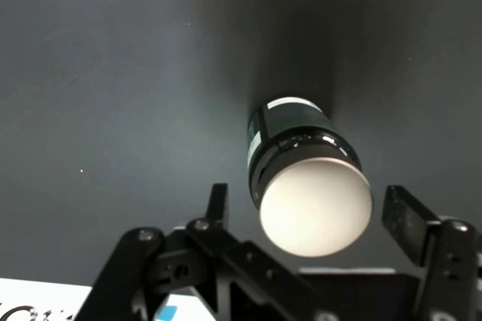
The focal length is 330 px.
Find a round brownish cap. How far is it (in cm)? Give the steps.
Location: (315, 207)
Edges: (260, 207), (371, 207)
Apparent size = 371 - 260 = 111 px
Actual size ≈ 5.3 cm
Depth = focal length × actual size / apparent size = 330 × 5.3 / 111 = 15.8 cm
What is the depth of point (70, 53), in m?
0.236
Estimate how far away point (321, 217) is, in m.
0.158
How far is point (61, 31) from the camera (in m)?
0.230
